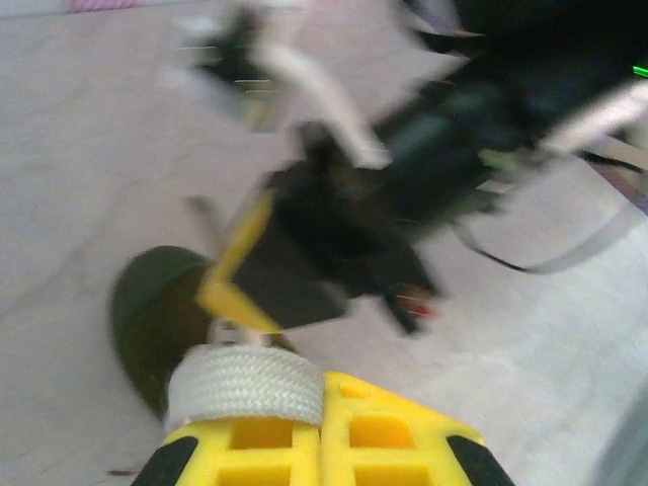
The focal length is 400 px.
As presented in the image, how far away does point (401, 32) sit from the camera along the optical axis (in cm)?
66.6

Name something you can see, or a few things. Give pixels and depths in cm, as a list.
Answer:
- shoe (153, 315): 27.2 cm

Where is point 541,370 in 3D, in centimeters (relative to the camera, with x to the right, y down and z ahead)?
(21.3, 12.0, 37.7)

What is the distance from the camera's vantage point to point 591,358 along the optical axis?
399mm

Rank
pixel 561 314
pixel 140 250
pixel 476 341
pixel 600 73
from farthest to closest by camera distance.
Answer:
pixel 561 314
pixel 476 341
pixel 140 250
pixel 600 73

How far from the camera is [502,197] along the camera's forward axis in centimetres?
15.4

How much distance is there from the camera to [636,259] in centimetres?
50.3

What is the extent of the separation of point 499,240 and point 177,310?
1.180 feet

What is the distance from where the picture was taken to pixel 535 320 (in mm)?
407

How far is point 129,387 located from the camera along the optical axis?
0.912ft

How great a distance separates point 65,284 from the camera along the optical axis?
11.98 inches

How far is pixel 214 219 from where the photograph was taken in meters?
0.371

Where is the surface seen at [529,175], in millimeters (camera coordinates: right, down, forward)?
(81, -26, 152)

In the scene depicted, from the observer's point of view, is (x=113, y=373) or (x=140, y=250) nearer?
(x=113, y=373)

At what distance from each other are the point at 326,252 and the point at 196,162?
11.21 inches

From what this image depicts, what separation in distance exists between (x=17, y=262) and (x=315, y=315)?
265 millimetres

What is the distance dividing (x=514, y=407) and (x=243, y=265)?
1.015 ft
